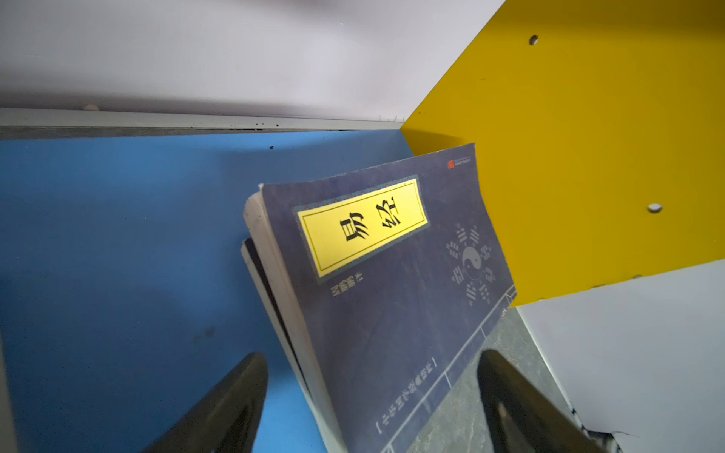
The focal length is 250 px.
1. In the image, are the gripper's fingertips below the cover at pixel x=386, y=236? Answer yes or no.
yes
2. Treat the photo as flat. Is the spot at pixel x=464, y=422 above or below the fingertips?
below
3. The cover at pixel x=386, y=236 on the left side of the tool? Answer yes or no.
no
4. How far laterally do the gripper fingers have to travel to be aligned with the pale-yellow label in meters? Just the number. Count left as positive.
0.01
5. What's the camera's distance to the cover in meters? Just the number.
0.15
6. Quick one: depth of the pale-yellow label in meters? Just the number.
0.13
